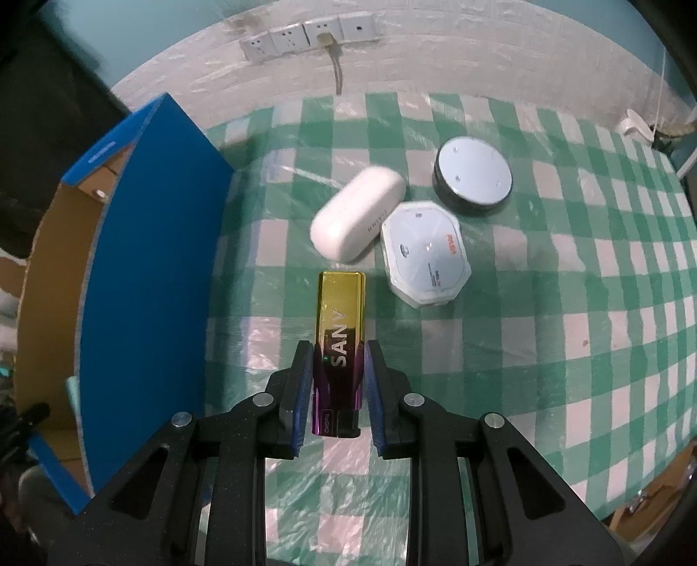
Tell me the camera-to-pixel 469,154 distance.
17.1 cm
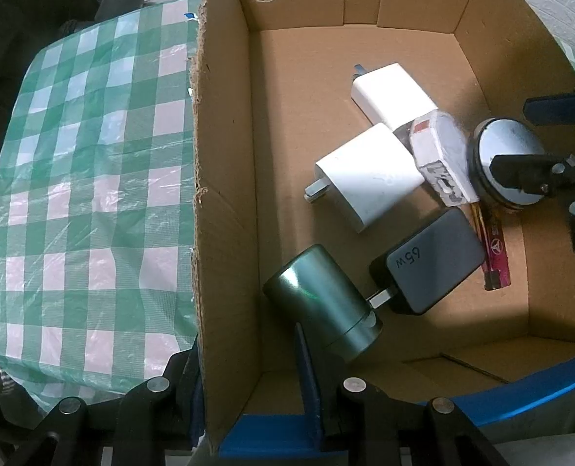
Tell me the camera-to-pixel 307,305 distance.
14.9 cm
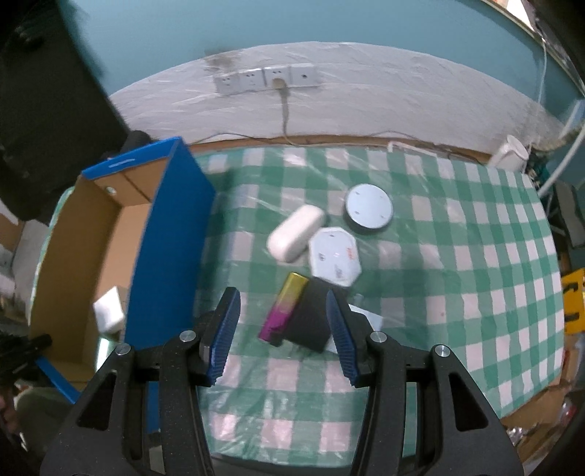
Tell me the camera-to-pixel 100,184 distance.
26.2 cm
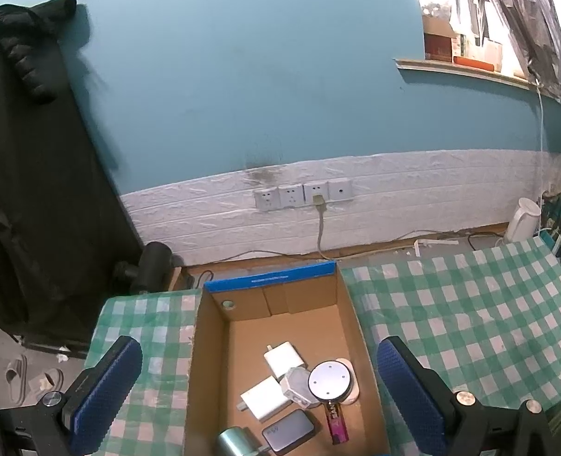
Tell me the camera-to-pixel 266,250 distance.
112.5 cm
